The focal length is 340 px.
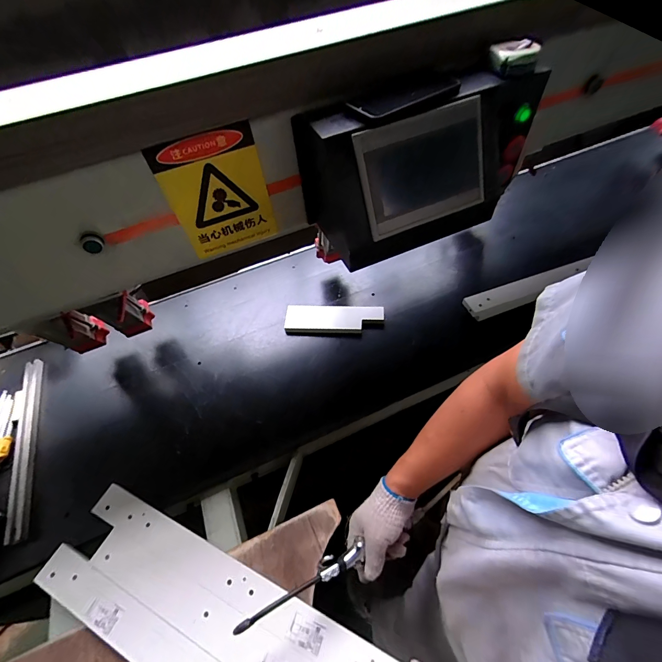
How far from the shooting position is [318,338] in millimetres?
816

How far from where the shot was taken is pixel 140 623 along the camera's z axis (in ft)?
1.690

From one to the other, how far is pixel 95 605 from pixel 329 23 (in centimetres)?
91.5

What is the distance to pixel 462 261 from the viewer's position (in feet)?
2.877

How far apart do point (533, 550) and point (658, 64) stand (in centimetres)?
88.2

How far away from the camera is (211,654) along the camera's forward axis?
49.2cm

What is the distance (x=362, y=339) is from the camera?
79.9cm

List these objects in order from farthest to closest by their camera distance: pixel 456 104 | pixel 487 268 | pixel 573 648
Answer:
pixel 487 268 > pixel 456 104 > pixel 573 648

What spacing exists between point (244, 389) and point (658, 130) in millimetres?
1419

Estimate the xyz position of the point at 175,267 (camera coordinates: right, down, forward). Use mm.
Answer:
(-275, -113, 600)

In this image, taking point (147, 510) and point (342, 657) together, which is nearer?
point (342, 657)

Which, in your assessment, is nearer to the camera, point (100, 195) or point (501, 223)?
point (100, 195)

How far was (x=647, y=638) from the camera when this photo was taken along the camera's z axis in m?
0.174

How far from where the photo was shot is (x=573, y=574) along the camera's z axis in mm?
213

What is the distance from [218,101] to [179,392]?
23.10 inches

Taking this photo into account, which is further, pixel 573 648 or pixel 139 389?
pixel 139 389

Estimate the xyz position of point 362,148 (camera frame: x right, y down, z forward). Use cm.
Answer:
(4.1, -23.9, 44.3)

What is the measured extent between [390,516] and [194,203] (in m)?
0.552

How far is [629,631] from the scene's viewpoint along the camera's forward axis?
0.600ft

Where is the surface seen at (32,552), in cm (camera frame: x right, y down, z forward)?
(-54.3, 40.2, 61.5)

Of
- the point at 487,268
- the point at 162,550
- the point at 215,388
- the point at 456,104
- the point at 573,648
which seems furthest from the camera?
the point at 487,268

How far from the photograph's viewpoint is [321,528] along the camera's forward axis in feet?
1.931

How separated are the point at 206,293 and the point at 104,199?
444 mm
